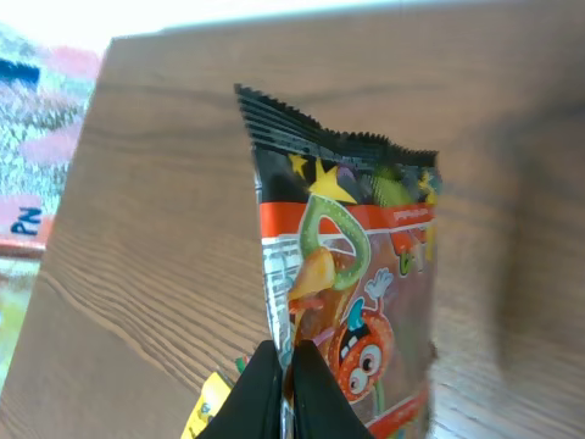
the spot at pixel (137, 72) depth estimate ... 0.496 m
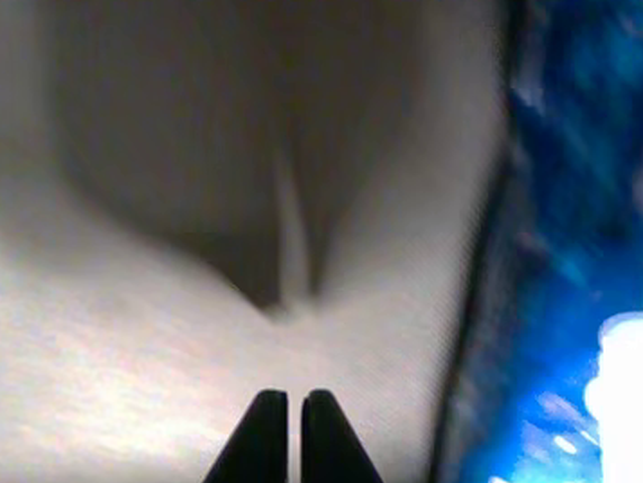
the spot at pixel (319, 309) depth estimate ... 0.116 m
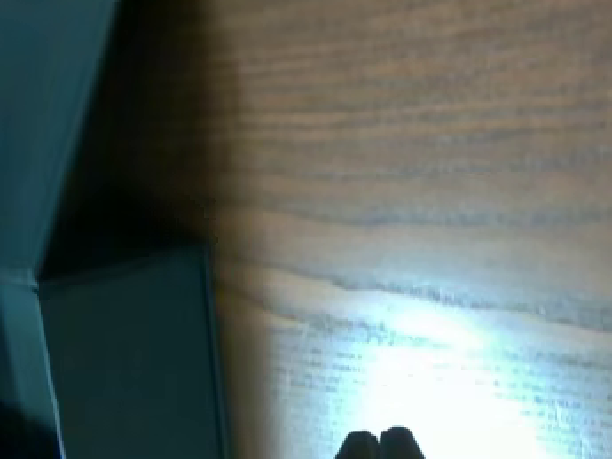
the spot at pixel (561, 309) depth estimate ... 0.180 m
